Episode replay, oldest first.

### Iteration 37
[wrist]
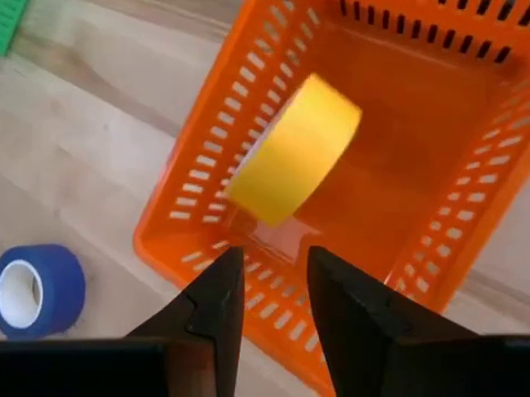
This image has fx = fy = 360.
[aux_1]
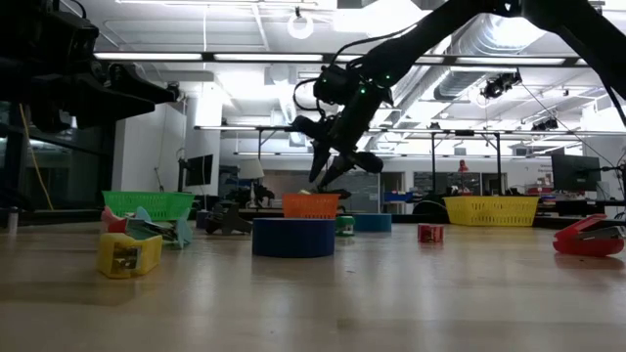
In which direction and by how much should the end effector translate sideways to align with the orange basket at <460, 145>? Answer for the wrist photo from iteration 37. 8.3cm to the right

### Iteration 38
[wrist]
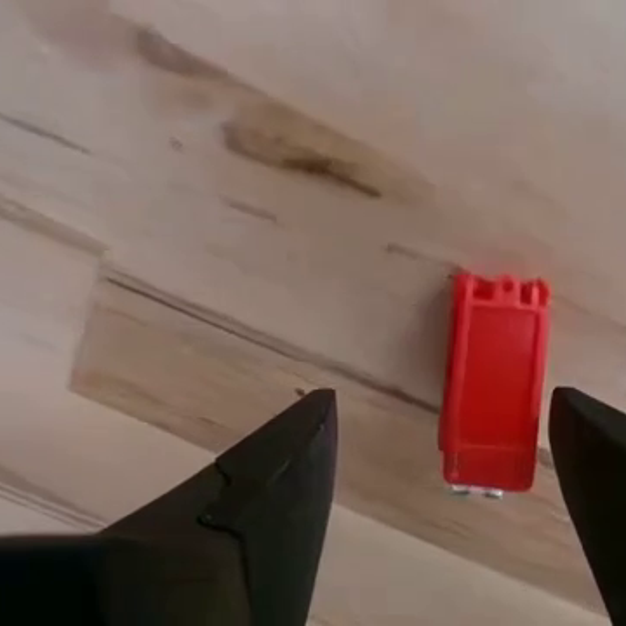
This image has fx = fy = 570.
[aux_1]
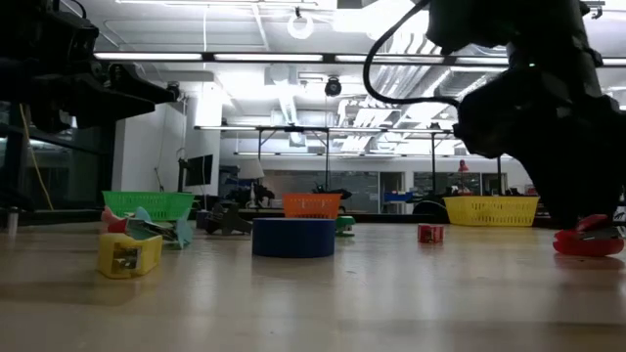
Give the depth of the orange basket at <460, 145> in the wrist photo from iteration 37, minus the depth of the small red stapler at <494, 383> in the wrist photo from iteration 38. 4.4cm
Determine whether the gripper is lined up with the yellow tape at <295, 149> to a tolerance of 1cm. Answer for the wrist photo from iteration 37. no
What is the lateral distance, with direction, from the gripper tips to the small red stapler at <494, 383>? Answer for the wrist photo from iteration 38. 0.8cm to the right
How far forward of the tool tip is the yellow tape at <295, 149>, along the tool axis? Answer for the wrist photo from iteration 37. 2.3cm
